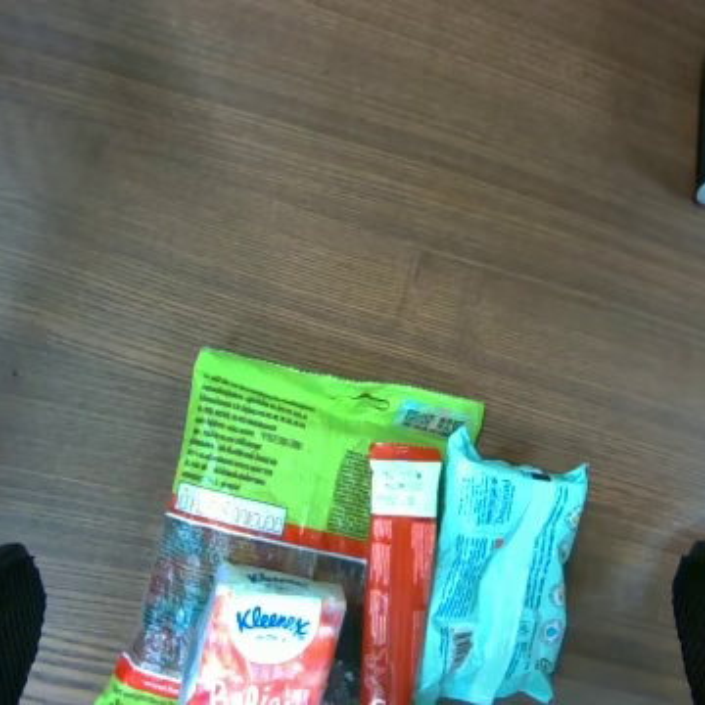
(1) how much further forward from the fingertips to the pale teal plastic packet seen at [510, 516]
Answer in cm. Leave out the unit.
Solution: 15.7
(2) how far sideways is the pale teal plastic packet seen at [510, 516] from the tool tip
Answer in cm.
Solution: right by 6.8
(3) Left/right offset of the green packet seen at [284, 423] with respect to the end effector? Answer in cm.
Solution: left by 3.4
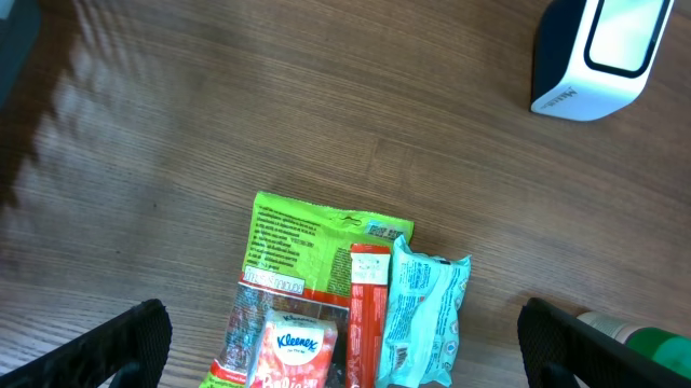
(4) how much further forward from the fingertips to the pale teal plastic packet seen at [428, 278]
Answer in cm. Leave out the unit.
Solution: 15.8
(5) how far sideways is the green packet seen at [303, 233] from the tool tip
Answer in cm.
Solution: left by 3.4
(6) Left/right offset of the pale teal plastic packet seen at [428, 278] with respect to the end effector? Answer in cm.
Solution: right by 6.8
